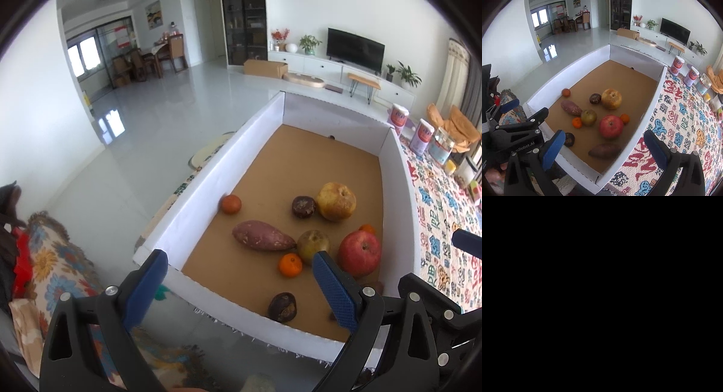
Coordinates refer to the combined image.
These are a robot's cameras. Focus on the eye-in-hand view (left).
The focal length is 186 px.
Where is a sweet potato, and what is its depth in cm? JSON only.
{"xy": [263, 240], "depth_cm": 23.4}
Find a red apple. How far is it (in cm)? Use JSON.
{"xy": [359, 254], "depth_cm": 18.8}
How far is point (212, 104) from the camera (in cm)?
180.8
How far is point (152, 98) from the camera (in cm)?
220.8
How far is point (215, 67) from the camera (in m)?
2.888
